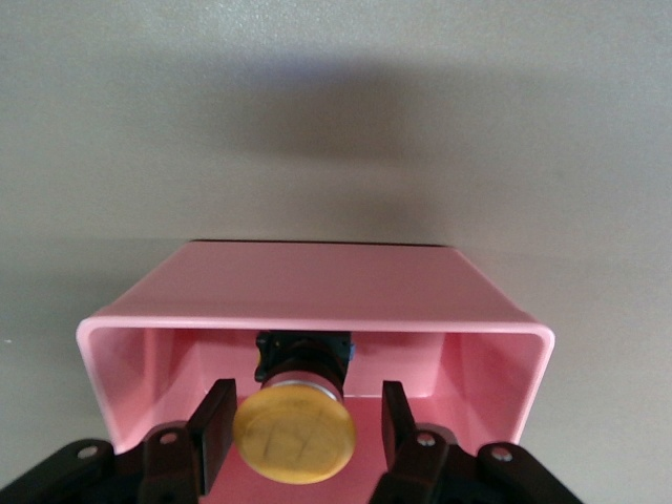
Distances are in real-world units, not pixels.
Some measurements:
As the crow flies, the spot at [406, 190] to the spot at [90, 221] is 13.8 cm.
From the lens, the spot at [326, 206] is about 17.7 cm away.
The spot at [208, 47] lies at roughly 14.8 cm from the camera.
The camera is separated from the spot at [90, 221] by 17.6 cm.
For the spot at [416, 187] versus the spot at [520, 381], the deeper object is the spot at [416, 187].
